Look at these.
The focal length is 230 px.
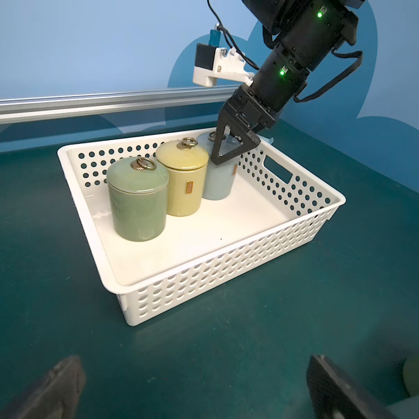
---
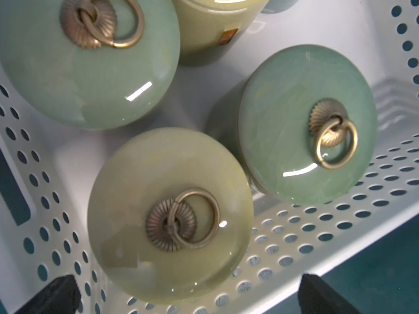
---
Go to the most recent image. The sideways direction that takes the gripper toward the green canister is right.
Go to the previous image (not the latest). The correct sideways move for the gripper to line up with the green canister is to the left.
